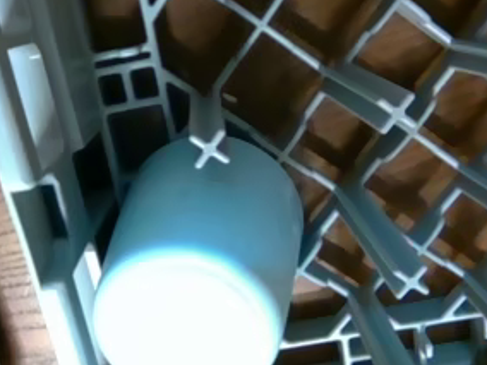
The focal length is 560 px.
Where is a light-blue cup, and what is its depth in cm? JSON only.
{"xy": [199, 271], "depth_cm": 15.4}
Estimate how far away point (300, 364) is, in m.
0.285
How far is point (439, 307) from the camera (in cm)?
26.2
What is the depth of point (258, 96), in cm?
24.1
